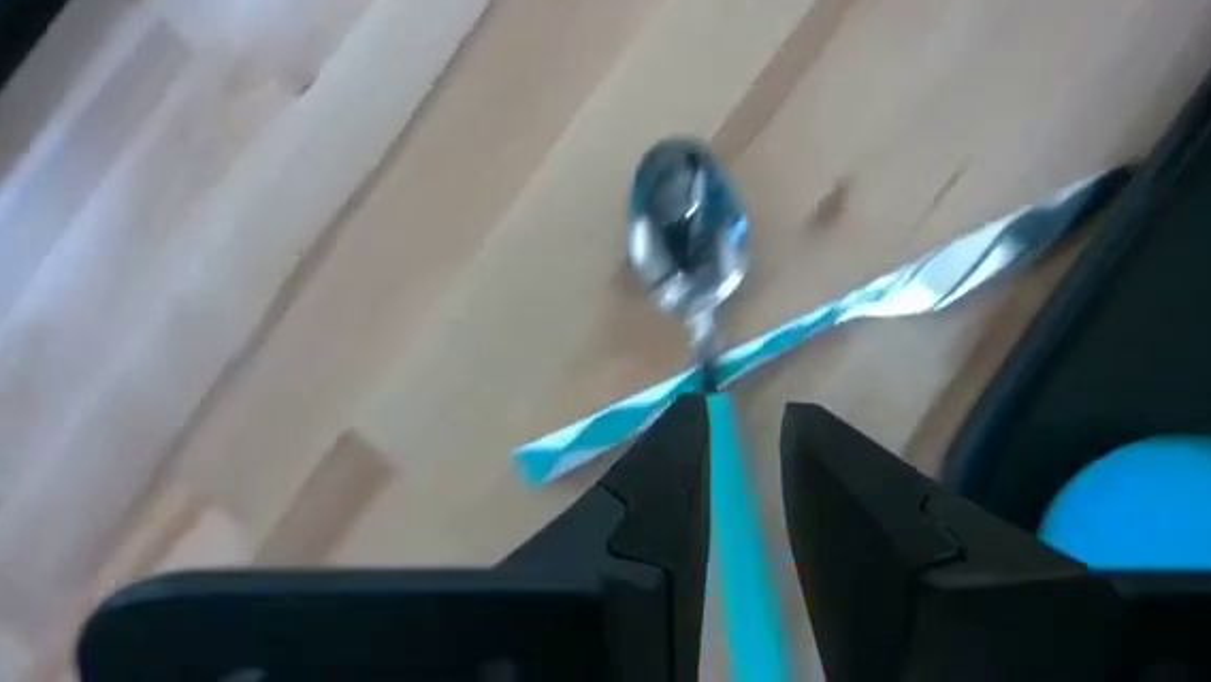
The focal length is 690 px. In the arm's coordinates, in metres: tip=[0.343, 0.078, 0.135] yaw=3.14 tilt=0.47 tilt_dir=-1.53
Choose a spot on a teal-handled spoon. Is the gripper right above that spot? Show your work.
Teal-handled spoon: pixel (683, 235)
Spot straight below the gripper: (723, 405)
Error right in the image ≈ -0.013 m
Error up in the image ≈ 0.056 m
Image right, in the arm's axes = (cos(yaw), sin(yaw)) = (cos(3.14), sin(3.14)) = (-1.000, 0.002)
Image up, in the arm's axes = (-sin(yaw), cos(yaw)) = (-0.002, -1.000)
Move = error right · image right + error up · image up = -0.013 · (-1.000, 0.002) + 0.056 · (-0.002, -1.000) = (0.013, -0.056) m
New position = tip + move = (0.343, 0.078) + (0.013, -0.056) = (0.356, 0.022) m
Distance to move = √(0.013² + (-0.056)²) = 0.057 m
Lined up (within 0.02 m)? 0.057 ≥ 0.02, so no
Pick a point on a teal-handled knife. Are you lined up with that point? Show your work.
Teal-handled knife: pixel (849, 310)
Spot straight below the gripper: (723, 405)
Error right in the image ≈ 0.043 m
Error up in the image ≈ 0.032 m
Image right, in the arm's axes = (cos(yaw), sin(yaw)) = (cos(3.14), sin(3.14)) = (-1.000, 0.002)
Image up, in the arm's axes = (-sin(yaw), cos(yaw)) = (-0.002, -1.000)
Move = error right · image right + error up · image up = 0.043 · (-1.000, 0.002) + 0.032 · (-0.002, -1.000) = (-0.043, -0.032) m
New position = tip + move = (0.343, 0.078) + (-0.043, -0.032) = (0.300, 0.046) m
Distance to move = √((-0.043)² + (-0.032)²) = 0.054 m
Lined up (within 0.02 m)? 0.054 ≥ 0.02, so no
